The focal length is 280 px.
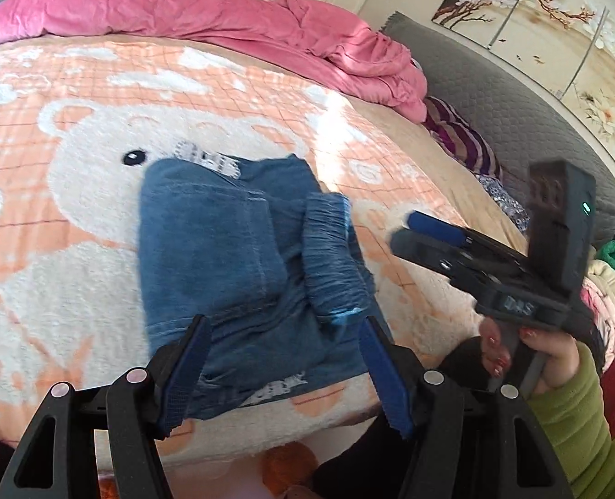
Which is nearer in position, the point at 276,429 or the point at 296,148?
the point at 276,429

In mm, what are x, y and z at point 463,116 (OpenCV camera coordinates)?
(881, -731, 1265)

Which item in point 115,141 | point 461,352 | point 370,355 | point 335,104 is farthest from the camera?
point 335,104

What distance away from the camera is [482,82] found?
1172 mm

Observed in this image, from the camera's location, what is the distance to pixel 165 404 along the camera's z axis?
0.06 meters

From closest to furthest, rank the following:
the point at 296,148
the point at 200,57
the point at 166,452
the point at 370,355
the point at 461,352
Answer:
the point at 370,355 < the point at 166,452 < the point at 461,352 < the point at 296,148 < the point at 200,57

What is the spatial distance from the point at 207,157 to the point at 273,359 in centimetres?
17.3

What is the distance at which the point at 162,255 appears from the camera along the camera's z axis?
14.8 centimetres

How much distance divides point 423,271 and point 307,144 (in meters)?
0.25

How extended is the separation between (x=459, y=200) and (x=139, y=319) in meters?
0.70

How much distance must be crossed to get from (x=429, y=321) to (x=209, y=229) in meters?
0.25

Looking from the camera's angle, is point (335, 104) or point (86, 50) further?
point (335, 104)

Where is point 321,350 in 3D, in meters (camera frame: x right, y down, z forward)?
(0.009, 0.062, 0.165)

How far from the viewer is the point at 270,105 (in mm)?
447

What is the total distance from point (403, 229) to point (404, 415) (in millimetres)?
119

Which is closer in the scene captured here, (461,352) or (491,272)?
(491,272)

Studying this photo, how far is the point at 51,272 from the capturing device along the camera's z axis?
0.431ft

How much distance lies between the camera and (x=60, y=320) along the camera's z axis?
0.12 m

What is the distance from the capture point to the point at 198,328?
0.312 ft

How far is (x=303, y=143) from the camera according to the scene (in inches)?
16.10

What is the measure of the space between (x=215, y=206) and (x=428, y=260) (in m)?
0.14

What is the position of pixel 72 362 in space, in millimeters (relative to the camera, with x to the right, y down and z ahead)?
(-140, 69, 114)

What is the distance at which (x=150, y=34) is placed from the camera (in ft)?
1.71
